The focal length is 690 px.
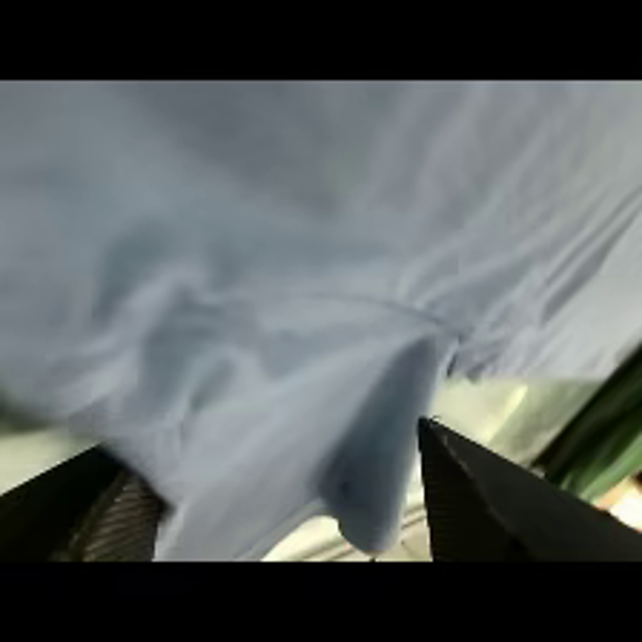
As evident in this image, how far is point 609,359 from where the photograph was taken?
457mm

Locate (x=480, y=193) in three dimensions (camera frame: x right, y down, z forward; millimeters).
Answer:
(53, -41, 204)

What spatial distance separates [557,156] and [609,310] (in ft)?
0.62

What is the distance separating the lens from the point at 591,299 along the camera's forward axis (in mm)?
345

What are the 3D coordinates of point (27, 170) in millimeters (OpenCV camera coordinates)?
(-42, -25, 107)

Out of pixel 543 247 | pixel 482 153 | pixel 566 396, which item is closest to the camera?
pixel 482 153

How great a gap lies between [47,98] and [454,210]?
0.425 ft

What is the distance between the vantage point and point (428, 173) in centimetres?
17.9

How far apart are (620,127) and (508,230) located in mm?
51

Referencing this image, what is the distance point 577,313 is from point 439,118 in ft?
0.69

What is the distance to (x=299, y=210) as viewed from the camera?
6.16 inches

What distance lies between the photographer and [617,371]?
500 millimetres

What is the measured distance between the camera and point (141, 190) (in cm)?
12.3

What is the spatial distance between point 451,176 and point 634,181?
0.419 ft

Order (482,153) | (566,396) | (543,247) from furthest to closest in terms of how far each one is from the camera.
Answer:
(566,396) > (543,247) > (482,153)

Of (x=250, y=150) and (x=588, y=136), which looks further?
(x=588, y=136)

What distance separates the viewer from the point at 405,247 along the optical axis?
0.20m

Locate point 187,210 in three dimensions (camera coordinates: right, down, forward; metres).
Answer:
(-0.022, -0.024, 0.135)

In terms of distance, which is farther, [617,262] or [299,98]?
[617,262]

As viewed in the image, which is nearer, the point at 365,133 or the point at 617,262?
the point at 365,133

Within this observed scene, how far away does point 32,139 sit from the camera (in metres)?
0.10

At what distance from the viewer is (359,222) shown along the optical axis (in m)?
0.17
